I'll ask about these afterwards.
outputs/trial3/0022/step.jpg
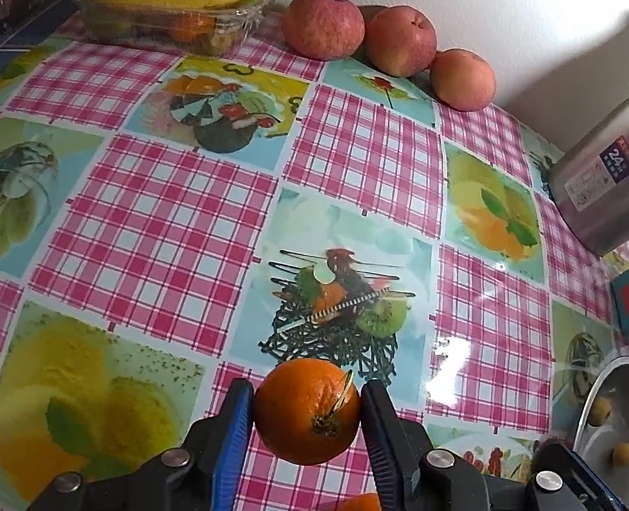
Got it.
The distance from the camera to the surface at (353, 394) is 0.104 m.
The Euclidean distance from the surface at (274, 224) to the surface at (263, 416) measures 0.141 m.
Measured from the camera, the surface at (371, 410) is 0.093 m away.
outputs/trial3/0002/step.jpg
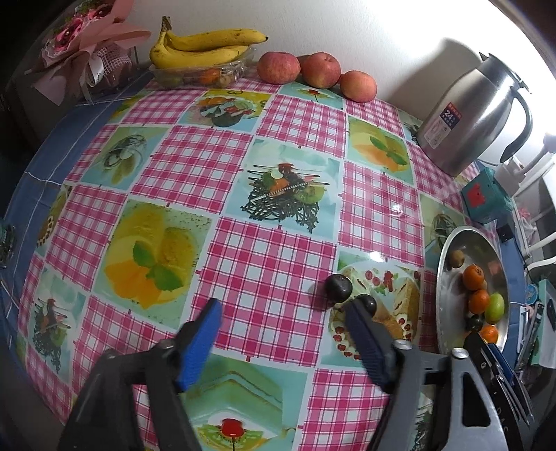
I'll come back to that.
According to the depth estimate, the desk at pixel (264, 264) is 0.195 m from the camera.
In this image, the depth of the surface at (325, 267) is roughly 0.202 m.
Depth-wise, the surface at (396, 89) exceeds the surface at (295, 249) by 0.111 m.
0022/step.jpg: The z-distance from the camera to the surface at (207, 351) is 0.179 m.
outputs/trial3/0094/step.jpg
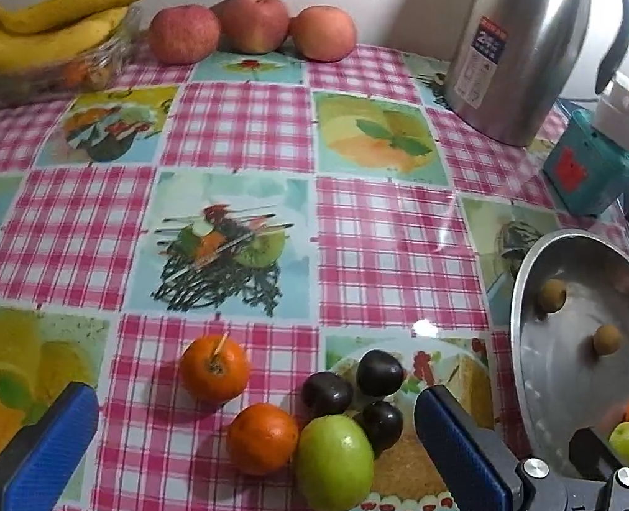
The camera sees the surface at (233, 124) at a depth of 0.303 m.
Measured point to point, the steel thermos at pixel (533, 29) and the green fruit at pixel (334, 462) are 0.374 m apart.
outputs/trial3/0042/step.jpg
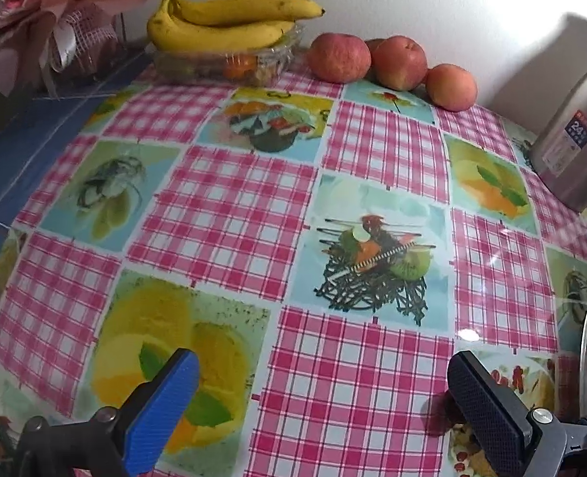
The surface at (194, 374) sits 0.102 m from the camera.
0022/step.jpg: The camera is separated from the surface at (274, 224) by 0.223 m.
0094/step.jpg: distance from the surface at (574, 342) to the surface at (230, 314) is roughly 0.261 m
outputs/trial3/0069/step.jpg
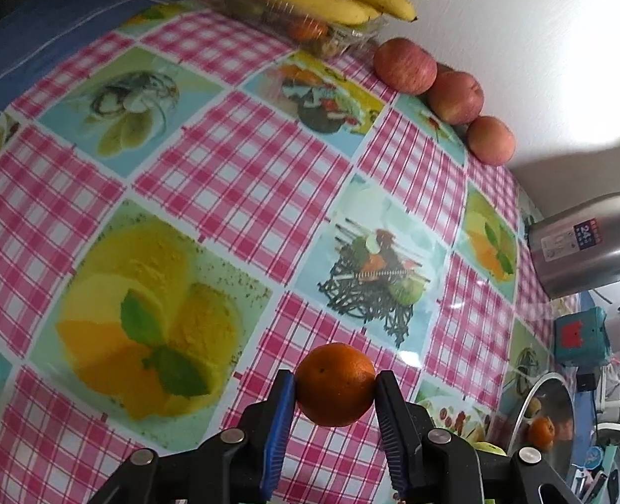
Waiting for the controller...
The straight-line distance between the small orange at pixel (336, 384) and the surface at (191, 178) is 0.153 m.
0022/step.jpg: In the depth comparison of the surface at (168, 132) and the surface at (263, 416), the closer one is the surface at (263, 416).
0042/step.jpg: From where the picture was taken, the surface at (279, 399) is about 0.153 m away.
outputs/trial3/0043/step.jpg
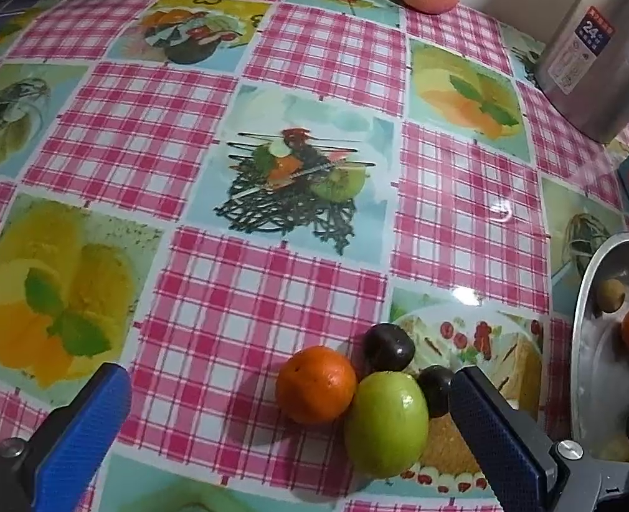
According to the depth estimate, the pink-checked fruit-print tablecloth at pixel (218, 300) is 0.191 m from the camera.
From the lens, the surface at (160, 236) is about 0.198 m away.
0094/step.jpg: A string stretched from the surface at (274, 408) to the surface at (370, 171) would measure 0.198 m.
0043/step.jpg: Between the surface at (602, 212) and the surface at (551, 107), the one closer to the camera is the surface at (602, 212).
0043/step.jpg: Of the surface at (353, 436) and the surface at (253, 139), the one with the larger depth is the surface at (253, 139).
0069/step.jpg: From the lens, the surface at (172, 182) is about 0.179 m away.
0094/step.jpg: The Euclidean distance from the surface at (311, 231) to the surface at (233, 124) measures 0.122 m.
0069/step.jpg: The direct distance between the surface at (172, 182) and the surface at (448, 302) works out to 0.233 m.
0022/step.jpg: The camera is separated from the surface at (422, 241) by 0.252 m.
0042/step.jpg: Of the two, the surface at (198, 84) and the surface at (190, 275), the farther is the surface at (198, 84).
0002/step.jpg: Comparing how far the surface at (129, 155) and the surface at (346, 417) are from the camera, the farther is the surface at (129, 155).
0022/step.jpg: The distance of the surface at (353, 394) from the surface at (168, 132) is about 0.211 m.
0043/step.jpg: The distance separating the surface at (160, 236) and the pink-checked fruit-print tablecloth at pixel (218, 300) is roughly 0.050 m.
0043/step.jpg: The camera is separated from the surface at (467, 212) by 0.237 m.
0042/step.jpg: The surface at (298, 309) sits 0.184 m from the camera.
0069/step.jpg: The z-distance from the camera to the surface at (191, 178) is 0.185 m.
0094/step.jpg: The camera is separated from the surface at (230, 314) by 0.219 m.
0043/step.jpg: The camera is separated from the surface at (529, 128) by 0.285 m.
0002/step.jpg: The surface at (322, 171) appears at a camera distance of 0.242 m.
